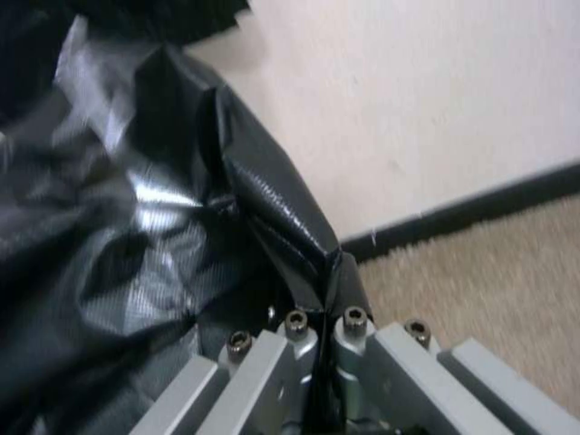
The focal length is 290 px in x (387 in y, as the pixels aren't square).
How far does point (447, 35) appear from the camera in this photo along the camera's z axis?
0.318 m

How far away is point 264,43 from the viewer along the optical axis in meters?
0.321

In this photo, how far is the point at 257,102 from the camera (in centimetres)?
37.0

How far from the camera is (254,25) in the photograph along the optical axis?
31.3cm

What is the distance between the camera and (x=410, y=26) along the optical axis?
0.312 m

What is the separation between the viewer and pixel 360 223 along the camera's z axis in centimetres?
49.4

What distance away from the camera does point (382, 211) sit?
1.568ft

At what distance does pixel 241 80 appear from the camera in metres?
0.352
